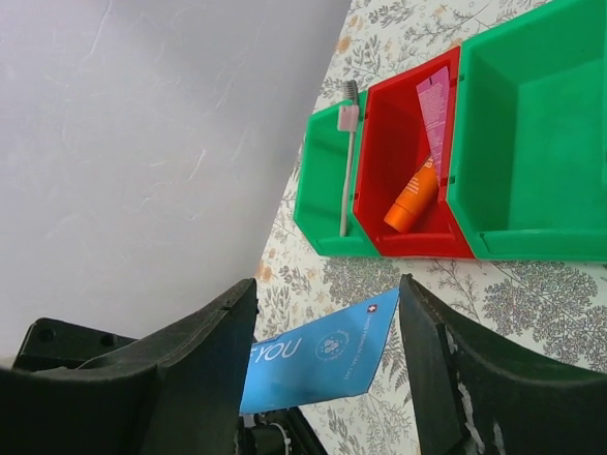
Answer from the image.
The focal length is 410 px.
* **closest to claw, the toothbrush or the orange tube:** the orange tube
